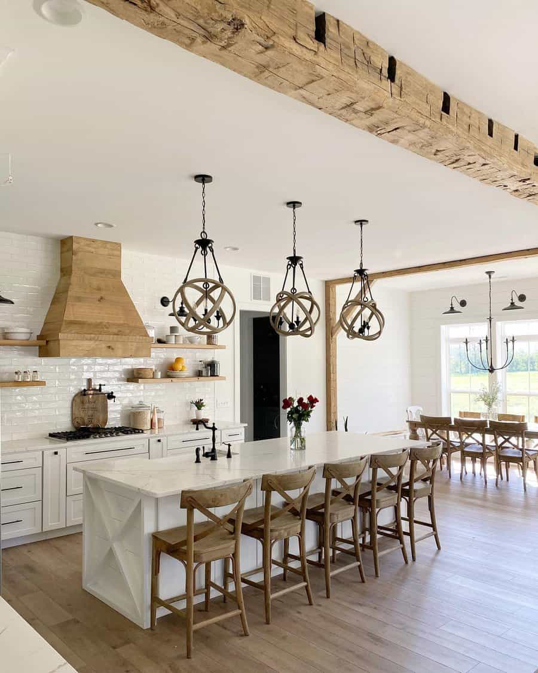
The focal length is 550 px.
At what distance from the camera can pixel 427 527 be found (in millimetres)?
5176

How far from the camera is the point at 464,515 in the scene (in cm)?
560

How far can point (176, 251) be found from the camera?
20.4 ft

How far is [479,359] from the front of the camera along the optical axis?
30.9ft

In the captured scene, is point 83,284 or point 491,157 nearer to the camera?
point 491,157

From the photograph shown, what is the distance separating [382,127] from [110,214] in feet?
9.70

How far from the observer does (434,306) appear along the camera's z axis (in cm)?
1004

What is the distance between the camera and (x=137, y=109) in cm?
278

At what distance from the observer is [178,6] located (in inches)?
60.2

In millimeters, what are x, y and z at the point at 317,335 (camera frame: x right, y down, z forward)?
(734, -9, 8445)

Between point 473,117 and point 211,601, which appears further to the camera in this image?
point 211,601

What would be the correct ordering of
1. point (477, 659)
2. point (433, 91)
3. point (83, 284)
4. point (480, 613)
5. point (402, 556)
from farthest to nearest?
point (83, 284)
point (402, 556)
point (480, 613)
point (477, 659)
point (433, 91)

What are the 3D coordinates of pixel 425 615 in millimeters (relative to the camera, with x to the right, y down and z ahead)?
(978, 1736, 3449)

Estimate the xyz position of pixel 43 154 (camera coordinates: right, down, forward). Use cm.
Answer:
(-137, -110, 336)

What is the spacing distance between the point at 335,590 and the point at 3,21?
374 cm

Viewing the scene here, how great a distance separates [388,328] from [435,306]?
3.10ft

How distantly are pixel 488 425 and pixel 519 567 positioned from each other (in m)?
3.16

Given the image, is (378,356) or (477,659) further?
(378,356)

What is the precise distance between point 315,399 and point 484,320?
5.86 m

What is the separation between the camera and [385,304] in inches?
392

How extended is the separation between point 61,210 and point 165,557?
287 centimetres

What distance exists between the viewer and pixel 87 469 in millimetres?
3812

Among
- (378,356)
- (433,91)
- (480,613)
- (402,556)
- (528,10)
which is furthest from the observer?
(378,356)
